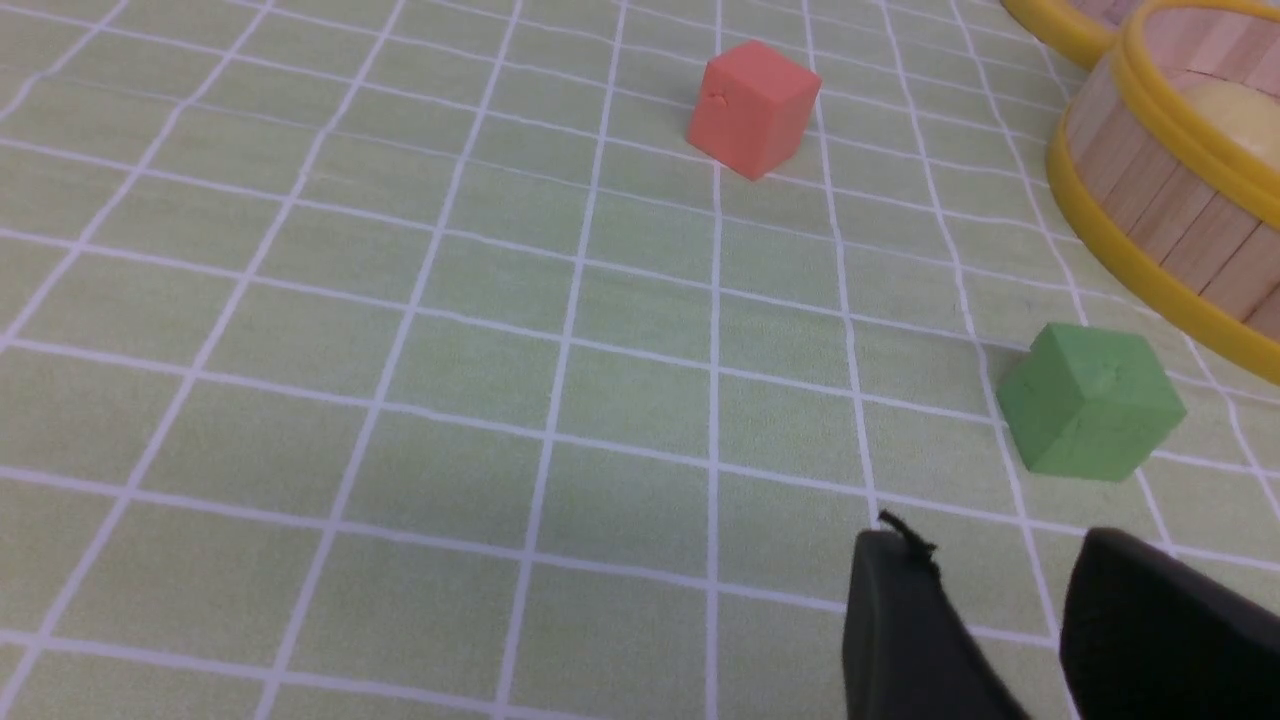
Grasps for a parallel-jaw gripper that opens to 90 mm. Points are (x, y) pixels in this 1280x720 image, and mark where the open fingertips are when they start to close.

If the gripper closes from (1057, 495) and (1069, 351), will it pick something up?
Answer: Yes

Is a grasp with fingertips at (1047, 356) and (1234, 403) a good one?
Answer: No

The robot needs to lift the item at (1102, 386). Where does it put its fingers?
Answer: [[966, 397], [1169, 443]]

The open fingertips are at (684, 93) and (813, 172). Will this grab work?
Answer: Yes

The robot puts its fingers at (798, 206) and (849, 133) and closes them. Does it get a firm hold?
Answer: No

